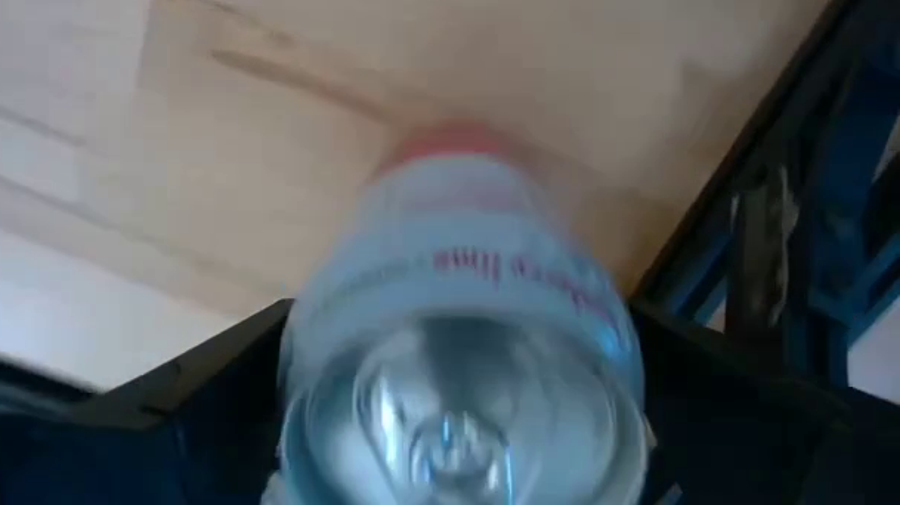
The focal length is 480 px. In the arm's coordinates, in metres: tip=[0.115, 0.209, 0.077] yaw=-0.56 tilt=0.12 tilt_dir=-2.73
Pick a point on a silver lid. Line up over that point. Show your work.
Silver lid: at (472, 411)
Spot straight below the gripper: (472, 319)
Offset right in the picture ≈ -0.001 m
Offset up in the picture ≈ 0.007 m, after correcting for the viewing angle (in raw pixels, the point is below the landing spot)
Picture right, in the arm's axes = (cos(yaw), sin(yaw)) = (cos(-0.56), sin(-0.56)) = (0.847, -0.531)
Picture up, in the arm's axes = (-sin(yaw), cos(yaw)) = (0.531, 0.847)
Move = offset right × picture right + offset up × picture up = -0.001 × (0.847, -0.531) + 0.007 × (0.531, 0.847) = (0.003, 0.006) m
Target = tip + move = (0.115, 0.209) + (0.003, 0.006) = (0.118, 0.215) m
Distance to move = √(0.003² + 0.006²) = 0.007 m
Already lined up (within 0.02 m)? 0.007 < 0.02, so yes
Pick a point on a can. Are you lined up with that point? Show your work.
Can: at (461, 371)
Spot straight below the gripper: (472, 319)
Offset right in the picture ≈ -0.002 m
Offset up in the picture ≈ 0.011 m, after correcting for the viewing angle (in raw pixels, the point is below the landing spot)
Picture right, in the arm's axes = (cos(yaw), sin(yaw)) = (cos(-0.56), sin(-0.56)) = (0.847, -0.531)
Picture up, in the arm's axes = (-sin(yaw), cos(yaw)) = (0.531, 0.847)
Move = offset right × picture right + offset up × picture up = -0.002 × (0.847, -0.531) + 0.011 × (0.531, 0.847) = (0.004, 0.010) m
Target = tip + move = (0.115, 0.209) + (0.004, 0.010) = (0.119, 0.219) m
Distance to move = √(0.004² + 0.010²) = 0.011 m
Lined up (within 0.02 m)? 0.011 < 0.02, so yes
